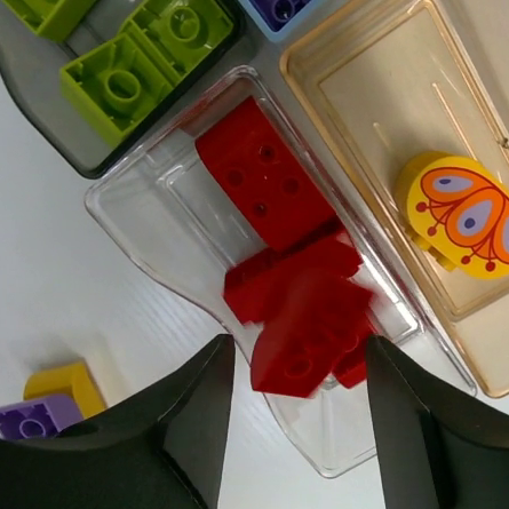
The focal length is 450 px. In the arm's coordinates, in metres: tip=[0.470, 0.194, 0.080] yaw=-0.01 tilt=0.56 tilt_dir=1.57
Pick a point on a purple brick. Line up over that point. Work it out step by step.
Purple brick: at (39, 418)
Going straight down, the gripper lands at: (302, 268)
Gap right in the picture ≈ -0.133 m
Gap up in the picture ≈ -0.068 m
Picture right, in the arm's axes = (cos(yaw), sin(yaw)) = (cos(-0.01), sin(-0.01)) = (1.000, -0.010)
Picture up, in the arm's axes = (-sin(yaw), cos(yaw)) = (0.010, 1.000)
Move = gap right × picture right + gap up × picture up = -0.133 × (1.000, -0.010) + (-0.068) × (0.010, 1.000) = (-0.134, -0.067) m
Goal = tip + move = (0.470, 0.194) + (-0.134, -0.067) = (0.336, 0.127) m
Distance to move = √((-0.134)² + (-0.067)²) = 0.150 m
Lined up before moving (within 0.02 m)? 0.150 ≥ 0.02, so no
